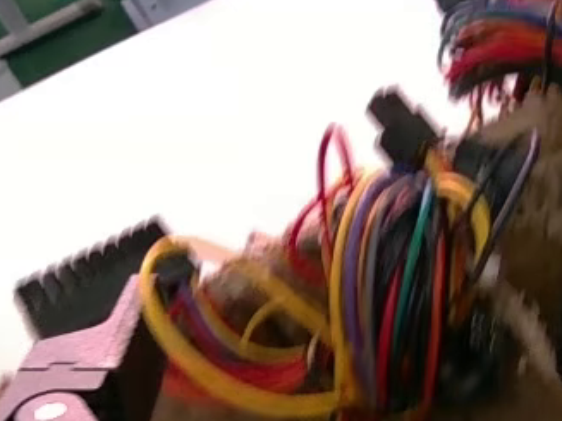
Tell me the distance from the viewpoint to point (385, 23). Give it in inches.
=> 27.6
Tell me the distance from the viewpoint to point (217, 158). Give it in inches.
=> 25.3
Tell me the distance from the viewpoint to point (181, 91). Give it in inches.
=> 28.5
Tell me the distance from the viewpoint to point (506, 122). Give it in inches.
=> 8.3
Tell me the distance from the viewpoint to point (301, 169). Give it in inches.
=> 23.7
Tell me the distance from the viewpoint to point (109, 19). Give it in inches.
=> 84.7
